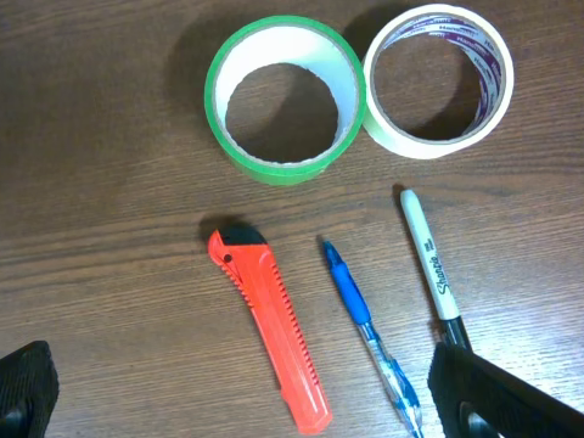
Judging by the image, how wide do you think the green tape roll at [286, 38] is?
Around 89 mm across.
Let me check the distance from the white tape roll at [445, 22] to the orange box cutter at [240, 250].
193 mm or so.
